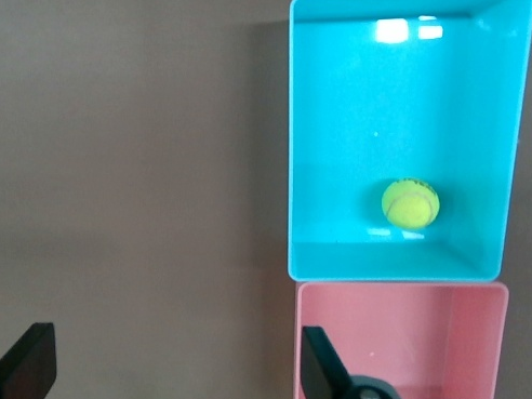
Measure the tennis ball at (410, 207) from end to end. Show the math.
True size ≈ 6.2 cm
Endpoints: (410, 178), (410, 228)
Apparent size = 228 - 178 = 50 px
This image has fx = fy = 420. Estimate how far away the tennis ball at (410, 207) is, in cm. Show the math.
Distance = focal length · true size / apparent size = 420 · 6.2 / 50 = 52.1 cm
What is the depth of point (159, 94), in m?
0.552
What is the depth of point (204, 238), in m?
0.590
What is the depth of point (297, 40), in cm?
52.3
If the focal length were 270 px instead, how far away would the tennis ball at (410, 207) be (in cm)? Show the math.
Distance = focal length · true size / apparent size = 270 · 6.2 / 50 = 33.5 cm
